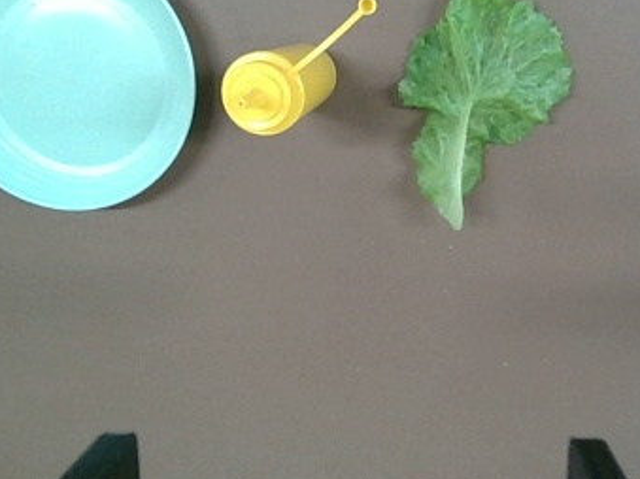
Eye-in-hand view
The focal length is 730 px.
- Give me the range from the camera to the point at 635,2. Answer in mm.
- I'd say 494 mm.
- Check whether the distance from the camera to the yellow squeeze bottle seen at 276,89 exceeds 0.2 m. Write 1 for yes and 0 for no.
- 1
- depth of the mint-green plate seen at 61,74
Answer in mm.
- It's roughly 570 mm from the lens.
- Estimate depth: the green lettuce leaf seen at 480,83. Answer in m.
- It's about 0.509 m away.
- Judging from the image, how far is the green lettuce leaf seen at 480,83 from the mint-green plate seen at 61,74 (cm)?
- About 31.5 cm.
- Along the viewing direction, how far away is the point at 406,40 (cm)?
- The point at 406,40 sits about 52.8 cm away.
